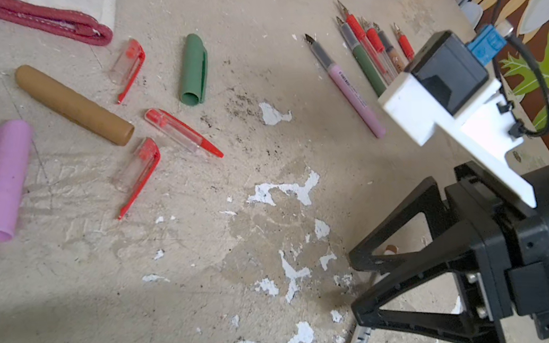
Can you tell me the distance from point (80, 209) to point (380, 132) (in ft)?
0.846

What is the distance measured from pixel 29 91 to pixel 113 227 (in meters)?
0.079

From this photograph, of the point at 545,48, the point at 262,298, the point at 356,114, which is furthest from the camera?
the point at 545,48

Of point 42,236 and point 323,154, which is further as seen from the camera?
point 323,154

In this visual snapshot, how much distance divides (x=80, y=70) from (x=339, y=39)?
268 millimetres

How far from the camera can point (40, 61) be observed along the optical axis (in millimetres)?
230

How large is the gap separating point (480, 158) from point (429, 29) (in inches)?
18.27

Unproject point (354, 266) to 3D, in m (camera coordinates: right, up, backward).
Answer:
(0.059, -0.065, -0.249)

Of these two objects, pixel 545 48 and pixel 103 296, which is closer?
pixel 103 296

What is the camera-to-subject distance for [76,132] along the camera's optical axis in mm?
217

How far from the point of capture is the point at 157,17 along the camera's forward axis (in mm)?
295

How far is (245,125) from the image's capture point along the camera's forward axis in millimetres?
277

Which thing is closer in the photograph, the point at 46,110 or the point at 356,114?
the point at 46,110

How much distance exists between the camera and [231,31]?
1.074ft

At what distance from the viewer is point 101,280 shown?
0.595ft

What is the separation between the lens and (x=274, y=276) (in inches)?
8.75

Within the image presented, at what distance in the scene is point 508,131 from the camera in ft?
0.589

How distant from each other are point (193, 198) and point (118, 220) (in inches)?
1.72

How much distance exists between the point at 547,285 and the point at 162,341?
0.188 m

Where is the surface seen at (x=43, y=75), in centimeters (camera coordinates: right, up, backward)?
(-11.9, 4.5, -20.9)

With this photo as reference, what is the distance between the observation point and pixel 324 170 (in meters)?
0.292

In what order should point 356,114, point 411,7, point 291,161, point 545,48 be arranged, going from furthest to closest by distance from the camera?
point 545,48 → point 411,7 → point 356,114 → point 291,161

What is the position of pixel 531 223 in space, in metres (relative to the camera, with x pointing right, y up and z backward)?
(0.117, -0.022, -0.149)
